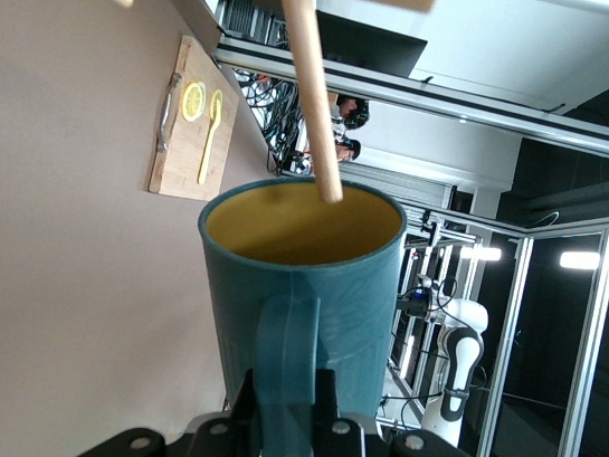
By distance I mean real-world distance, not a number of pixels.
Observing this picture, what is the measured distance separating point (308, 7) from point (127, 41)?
0.444m

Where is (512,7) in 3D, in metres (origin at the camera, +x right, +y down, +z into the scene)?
(1.477, -1.572, 3.014)

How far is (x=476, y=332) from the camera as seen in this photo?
117.9 centimetres

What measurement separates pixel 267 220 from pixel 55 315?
39.8 centimetres

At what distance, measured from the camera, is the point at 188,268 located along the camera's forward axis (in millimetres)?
943

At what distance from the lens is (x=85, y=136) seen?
18.34 inches

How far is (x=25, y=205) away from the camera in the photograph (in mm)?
399

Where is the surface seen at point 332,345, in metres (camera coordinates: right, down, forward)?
(0.010, 0.041, 0.153)

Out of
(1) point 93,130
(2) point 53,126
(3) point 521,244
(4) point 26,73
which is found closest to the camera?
(4) point 26,73

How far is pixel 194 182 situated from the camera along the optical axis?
2.595ft

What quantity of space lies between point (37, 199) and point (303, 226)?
0.325m

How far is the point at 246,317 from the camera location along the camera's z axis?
0.154 meters

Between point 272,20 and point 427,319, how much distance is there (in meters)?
0.881

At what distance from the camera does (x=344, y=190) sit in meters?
0.199

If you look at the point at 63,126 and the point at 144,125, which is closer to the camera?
the point at 63,126

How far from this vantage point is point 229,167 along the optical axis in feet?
3.507

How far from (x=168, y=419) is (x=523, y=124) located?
39.93 inches

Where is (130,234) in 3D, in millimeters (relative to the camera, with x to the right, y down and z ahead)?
(-249, 8, 625)

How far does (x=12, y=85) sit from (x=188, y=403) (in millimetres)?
1073

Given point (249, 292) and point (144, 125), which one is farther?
point (144, 125)

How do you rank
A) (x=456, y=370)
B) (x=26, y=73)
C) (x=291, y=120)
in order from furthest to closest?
1. (x=291, y=120)
2. (x=456, y=370)
3. (x=26, y=73)

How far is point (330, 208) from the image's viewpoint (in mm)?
204

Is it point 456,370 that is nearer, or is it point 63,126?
point 63,126
